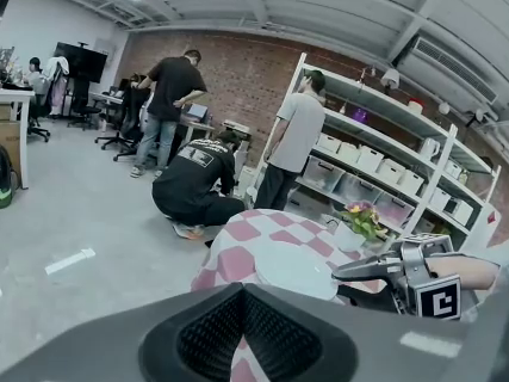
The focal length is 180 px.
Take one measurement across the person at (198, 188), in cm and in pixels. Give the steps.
Real span: about 62.7 cm
Endpoints: (163, 214), (234, 162)
Span in the image = sqrt((234 - 163)^2 + (214 - 162)^2) = 88 px
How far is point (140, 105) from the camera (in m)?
2.037
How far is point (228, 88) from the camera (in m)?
2.678
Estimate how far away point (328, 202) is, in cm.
245.1
